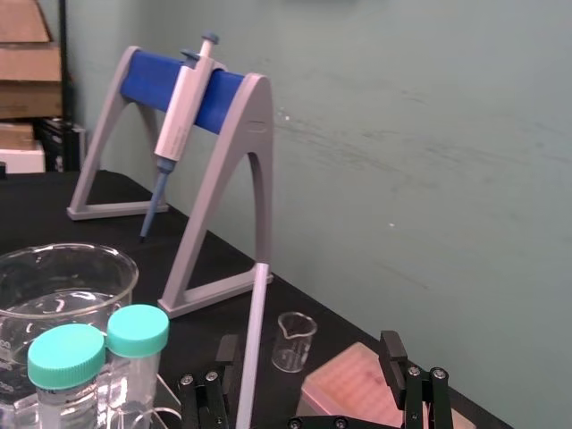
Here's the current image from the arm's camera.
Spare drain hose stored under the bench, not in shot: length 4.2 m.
Prompt: Range to the point at [214, 66]? In cm, please. Leave out the unit.
Response: 39.4

Prompt: Kindly provide the distance between the stirring rod at [252, 349] and the point at [231, 264]. In cm, please. Leave out the unit.
Response: 35.7

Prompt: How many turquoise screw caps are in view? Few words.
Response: Two caps

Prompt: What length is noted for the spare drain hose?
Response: The spare drain hose is noted as 4.2 m long.

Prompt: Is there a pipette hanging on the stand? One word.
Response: Yes

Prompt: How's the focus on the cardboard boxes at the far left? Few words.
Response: Soft, slightly blurry

Prompt: Give the depth of the stirring rod at [252, 349] relative to the camera. In cm, please. Leave out the unit.
Response: 19.0

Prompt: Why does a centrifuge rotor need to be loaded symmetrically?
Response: An unbalanced rotor vibrates at speed and can damage the machine.

